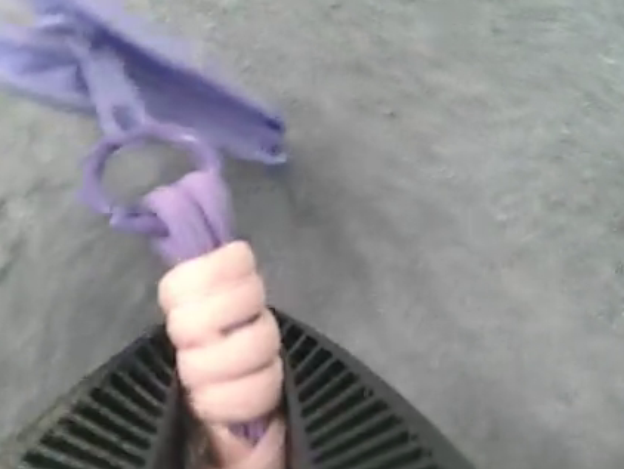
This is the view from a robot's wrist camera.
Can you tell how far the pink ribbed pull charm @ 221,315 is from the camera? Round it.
10 centimeters
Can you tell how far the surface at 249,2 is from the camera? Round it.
36 centimeters
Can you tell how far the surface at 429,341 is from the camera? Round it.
26 centimeters
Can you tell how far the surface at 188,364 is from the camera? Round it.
10 centimeters
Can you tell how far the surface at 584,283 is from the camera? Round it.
28 centimeters
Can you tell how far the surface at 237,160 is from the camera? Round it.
30 centimeters
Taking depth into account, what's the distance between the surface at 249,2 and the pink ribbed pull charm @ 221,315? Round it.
29 centimeters
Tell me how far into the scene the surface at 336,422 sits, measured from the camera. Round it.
10 centimeters
